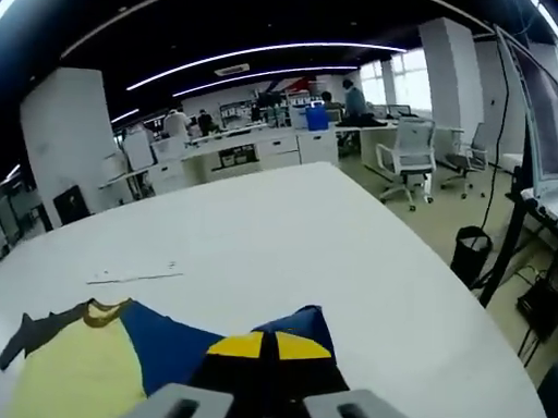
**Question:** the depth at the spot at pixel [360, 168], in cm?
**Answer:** Approx. 349.9 centimetres

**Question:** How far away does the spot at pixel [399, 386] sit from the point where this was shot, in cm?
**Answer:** Approx. 16.0 centimetres

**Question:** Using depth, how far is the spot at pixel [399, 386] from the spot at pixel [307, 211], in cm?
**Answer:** Approx. 44.8 centimetres

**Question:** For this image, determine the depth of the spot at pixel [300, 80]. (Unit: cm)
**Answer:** Approx. 578.6 centimetres

